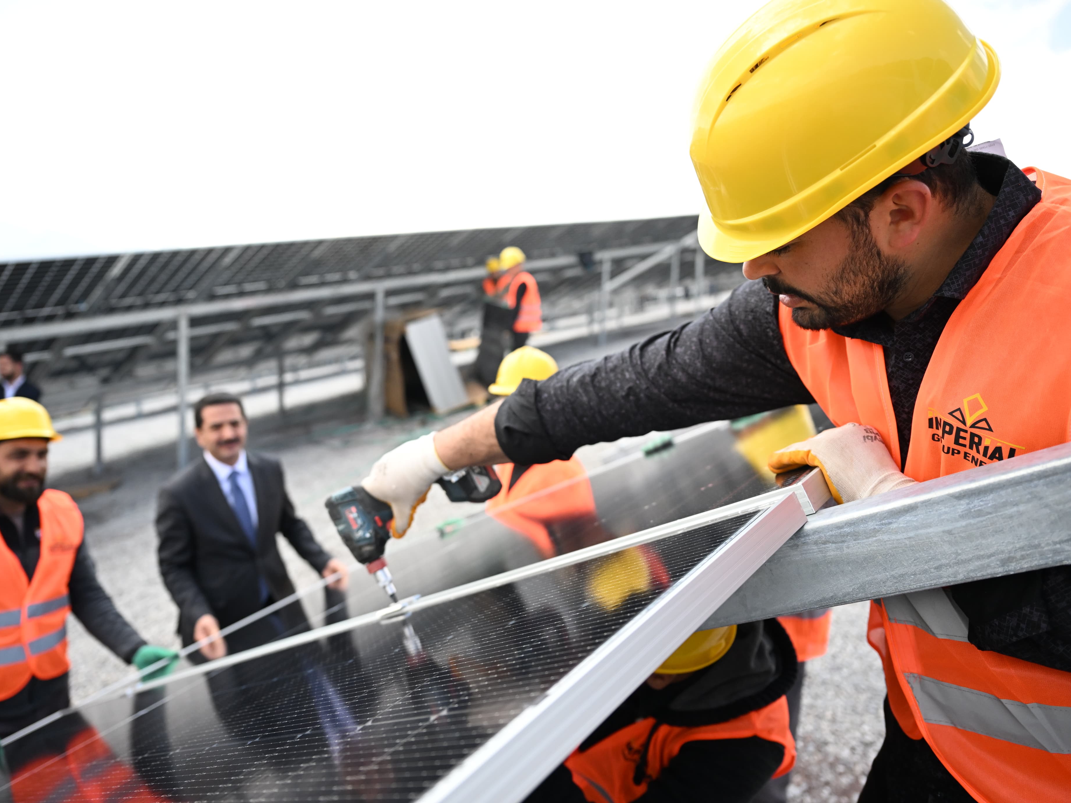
How broad is the white work glove near (845, 461)? (in meters) Answer in JSON. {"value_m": 0.11}
what depth is the distant worker near (232, 537) at
(in meters) Answer in JSON. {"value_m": 2.78}
Farther one, the yellow helmet in background near (11, 423) or the white work glove near (845, 461)? Answer in JSON. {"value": "yellow helmet in background"}
Verify: width of the distant worker near (232, 537) > 0.8 meters? Answer in JSON. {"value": false}
